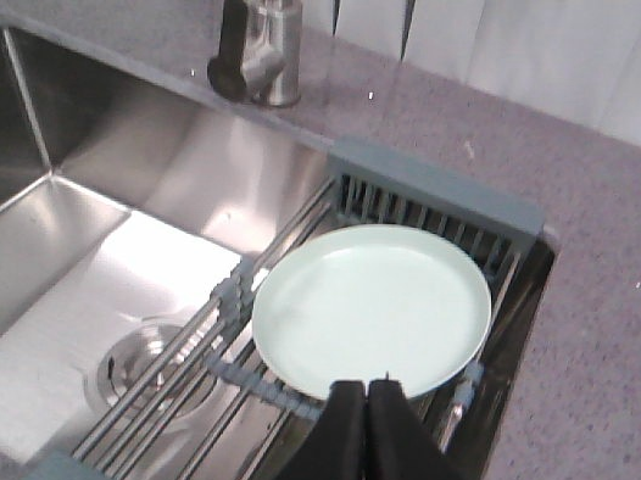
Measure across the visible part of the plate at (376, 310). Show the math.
Physical size ≈ 17.4 cm
Edges: (252, 314), (490, 308)
Size in the image = √((490 - 252)² + (314 - 308)²) = 238 px
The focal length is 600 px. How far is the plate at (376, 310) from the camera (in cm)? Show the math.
Depth = focal length × physical size / size in the image = 600 × 17.4 / 238 = 43.9 cm
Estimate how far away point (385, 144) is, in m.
0.547
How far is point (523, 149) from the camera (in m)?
0.568
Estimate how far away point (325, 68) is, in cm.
62.5
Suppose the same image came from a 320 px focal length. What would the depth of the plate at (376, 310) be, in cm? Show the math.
Depth = focal length × physical size / size in the image = 320 × 17.4 / 238 = 23.4 cm
